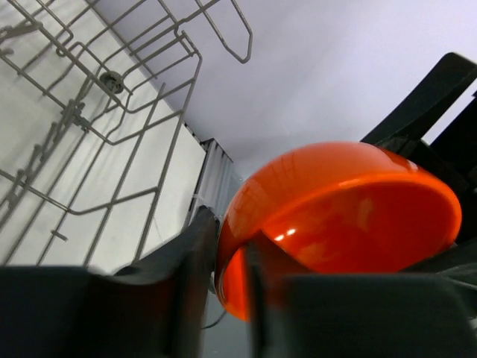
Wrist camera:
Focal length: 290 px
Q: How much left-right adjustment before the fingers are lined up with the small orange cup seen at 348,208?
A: 6.8 cm right.
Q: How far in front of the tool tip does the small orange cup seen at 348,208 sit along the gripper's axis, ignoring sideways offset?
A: About 1.1 cm.
